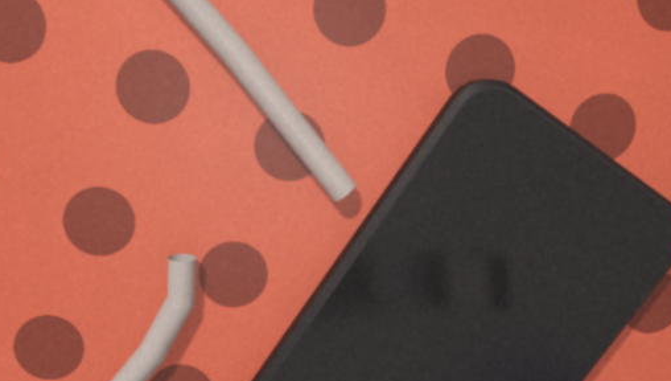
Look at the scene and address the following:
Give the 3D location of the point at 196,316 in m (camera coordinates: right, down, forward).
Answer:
(-0.034, 0.031, 0.163)

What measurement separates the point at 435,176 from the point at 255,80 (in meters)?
0.046

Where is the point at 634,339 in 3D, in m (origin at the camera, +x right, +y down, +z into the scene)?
(0.077, 0.038, 0.180)

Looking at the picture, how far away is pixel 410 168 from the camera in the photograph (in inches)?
6.13

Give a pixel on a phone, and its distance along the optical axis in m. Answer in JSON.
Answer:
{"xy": [444, 324], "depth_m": 0.163}

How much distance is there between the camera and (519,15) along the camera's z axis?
0.160 metres

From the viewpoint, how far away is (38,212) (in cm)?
15.3

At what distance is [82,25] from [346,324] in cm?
9.0

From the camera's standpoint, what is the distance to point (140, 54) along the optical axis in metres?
0.150

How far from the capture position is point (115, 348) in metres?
0.161

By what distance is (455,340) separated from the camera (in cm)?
16.4

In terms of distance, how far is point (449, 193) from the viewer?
157 mm

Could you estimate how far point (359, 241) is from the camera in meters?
0.157

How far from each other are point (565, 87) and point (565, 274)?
0.144 feet
